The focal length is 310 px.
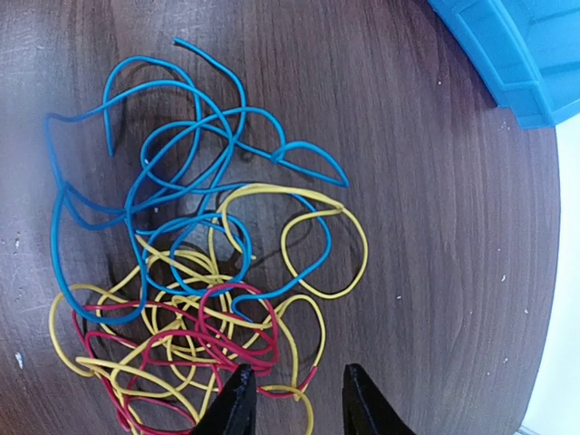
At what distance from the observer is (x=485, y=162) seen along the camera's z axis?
0.210m

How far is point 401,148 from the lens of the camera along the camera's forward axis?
175 mm

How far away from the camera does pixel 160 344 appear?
13.0 cm

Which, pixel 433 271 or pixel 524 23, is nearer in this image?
pixel 433 271

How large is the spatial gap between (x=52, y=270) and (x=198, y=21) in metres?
0.137

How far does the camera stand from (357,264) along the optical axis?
0.550ft

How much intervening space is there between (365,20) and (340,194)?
0.111 meters

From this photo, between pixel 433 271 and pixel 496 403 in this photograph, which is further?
pixel 496 403

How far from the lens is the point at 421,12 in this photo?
17.9 centimetres

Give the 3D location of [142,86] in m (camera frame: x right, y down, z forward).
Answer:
(-0.061, -0.052, 0.106)

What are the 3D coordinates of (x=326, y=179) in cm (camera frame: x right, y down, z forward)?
(1.6, -1.7, 14.8)

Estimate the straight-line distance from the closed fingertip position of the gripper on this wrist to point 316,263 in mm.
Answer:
66

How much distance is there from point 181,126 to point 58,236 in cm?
7.6

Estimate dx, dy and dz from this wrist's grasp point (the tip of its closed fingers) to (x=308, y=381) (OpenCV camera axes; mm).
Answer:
(6, 35, 57)

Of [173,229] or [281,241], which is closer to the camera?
[173,229]

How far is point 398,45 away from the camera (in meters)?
0.171

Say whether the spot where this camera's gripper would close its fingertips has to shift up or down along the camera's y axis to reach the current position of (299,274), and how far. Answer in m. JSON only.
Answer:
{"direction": "up", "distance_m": 0.025}

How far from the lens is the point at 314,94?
0.151 meters

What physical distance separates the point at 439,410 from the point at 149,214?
0.279m

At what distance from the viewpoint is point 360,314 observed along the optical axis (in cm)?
17.1

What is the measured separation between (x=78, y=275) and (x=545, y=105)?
303 millimetres

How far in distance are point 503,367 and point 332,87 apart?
13.16 inches

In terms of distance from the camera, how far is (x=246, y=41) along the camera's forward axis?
0.135 m

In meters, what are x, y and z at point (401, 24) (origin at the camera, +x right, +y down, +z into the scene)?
(0.072, -0.129, 0.171)

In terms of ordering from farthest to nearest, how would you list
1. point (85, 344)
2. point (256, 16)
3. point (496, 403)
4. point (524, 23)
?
point (496, 403) > point (524, 23) > point (256, 16) > point (85, 344)

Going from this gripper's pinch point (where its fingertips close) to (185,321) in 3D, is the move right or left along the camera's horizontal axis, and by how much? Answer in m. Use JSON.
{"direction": "left", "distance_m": 0.054}

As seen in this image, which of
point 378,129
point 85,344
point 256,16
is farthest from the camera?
point 378,129
